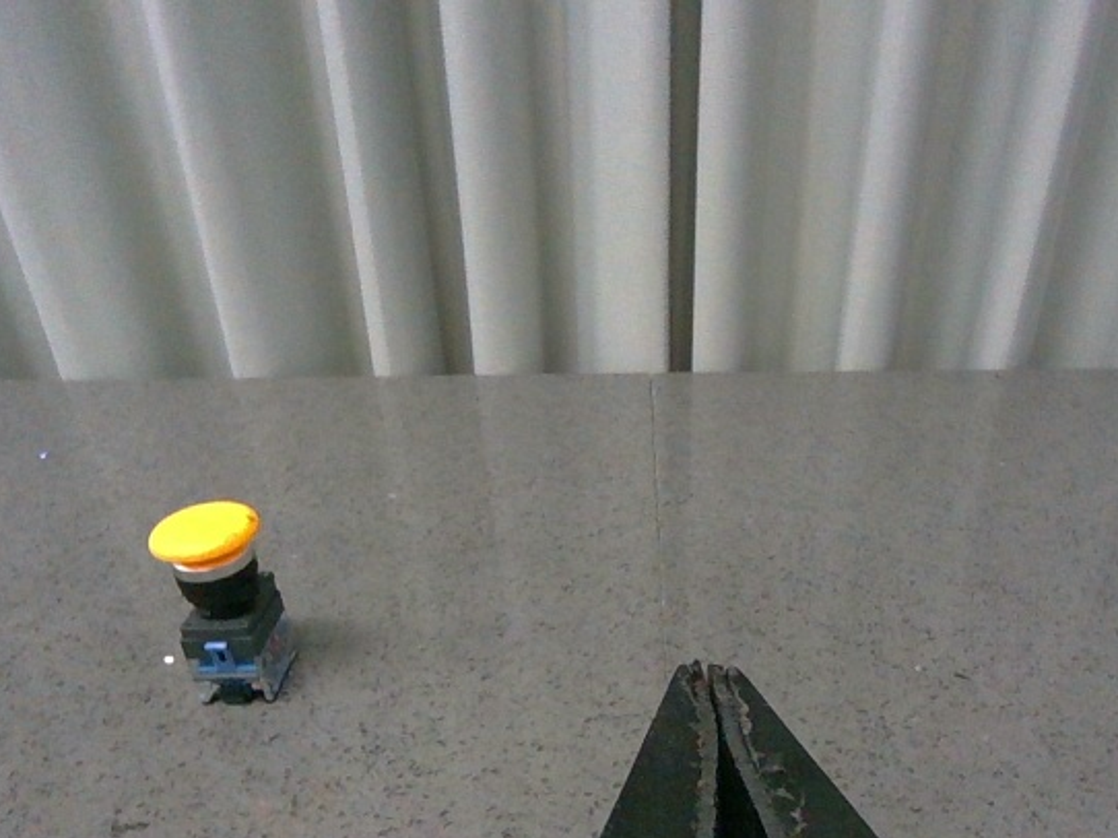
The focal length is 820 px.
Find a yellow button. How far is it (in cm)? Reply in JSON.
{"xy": [205, 535], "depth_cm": 30.2}
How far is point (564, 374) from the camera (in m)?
0.652
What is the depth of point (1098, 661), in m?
0.347
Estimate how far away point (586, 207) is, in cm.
61.9
